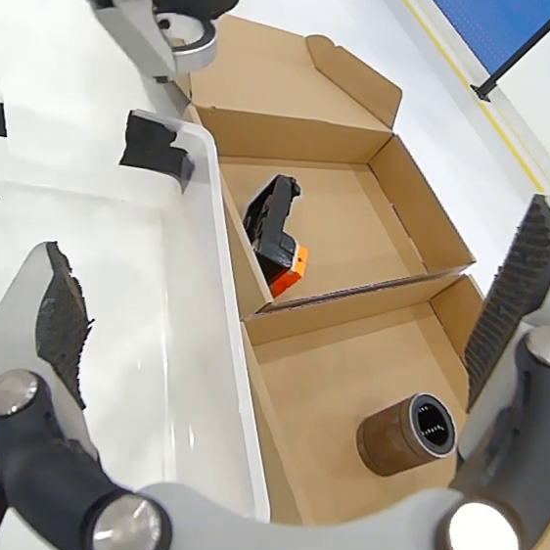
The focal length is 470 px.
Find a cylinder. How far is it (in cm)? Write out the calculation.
Pixel: (406, 436)
Opposite edges: (361, 458), (450, 415)
Size in the image = sqrt((450 - 361)^2 + (458 - 415)^2) = 99 px
Real size: about 8.3 cm
Distance = focal length * real size / size in the image = 470 * 8.3 / 99 = 39.4 cm
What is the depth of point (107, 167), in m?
0.435
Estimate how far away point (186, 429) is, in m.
0.329
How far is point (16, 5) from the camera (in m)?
0.492
